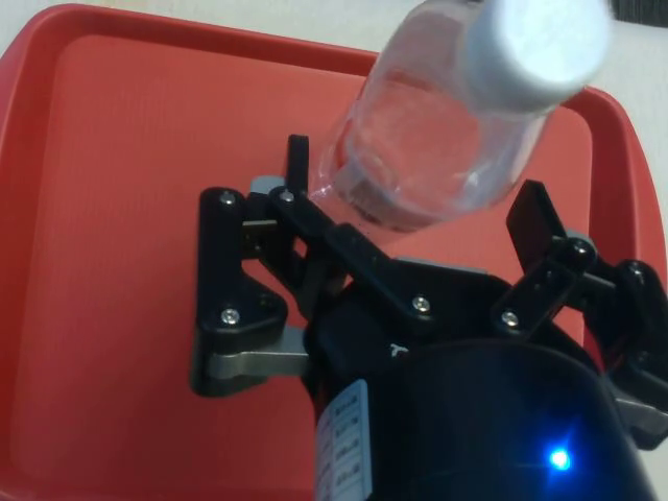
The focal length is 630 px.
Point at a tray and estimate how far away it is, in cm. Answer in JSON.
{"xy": [130, 112], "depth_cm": 35.5}
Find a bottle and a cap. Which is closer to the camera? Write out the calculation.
Bottle: pixel (439, 133), depth: about 18.5 cm
Cap: pixel (529, 52), depth: about 15.4 cm
Depths: 15.4 < 18.5
Closer: cap
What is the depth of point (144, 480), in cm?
34.0
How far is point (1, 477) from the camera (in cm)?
32.3
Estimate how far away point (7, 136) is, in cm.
32.4
